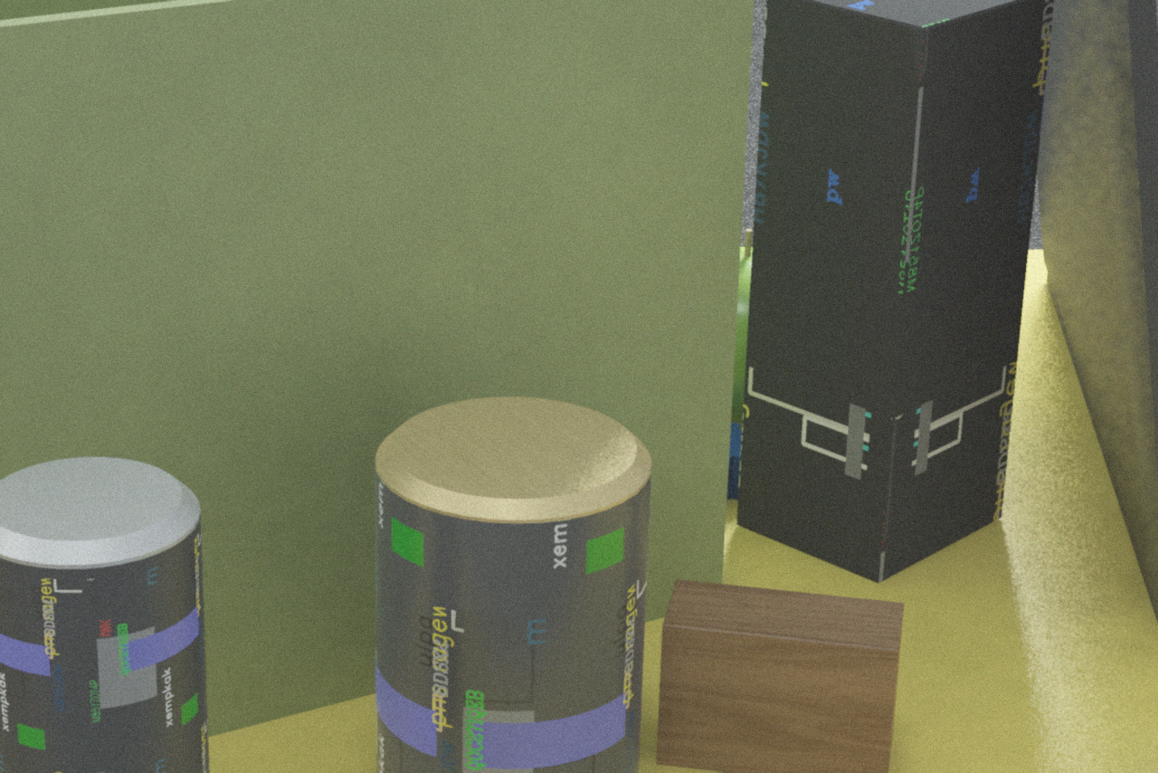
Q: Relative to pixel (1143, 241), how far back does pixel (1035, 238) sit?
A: 319.2 centimetres farther.
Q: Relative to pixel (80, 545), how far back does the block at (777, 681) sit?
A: 15.6 centimetres farther.
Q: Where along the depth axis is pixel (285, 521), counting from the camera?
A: About 73.8 centimetres.
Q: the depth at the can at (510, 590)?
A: About 65.6 centimetres from the camera.
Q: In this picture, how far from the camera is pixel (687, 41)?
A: It's roughly 75.1 centimetres from the lens.
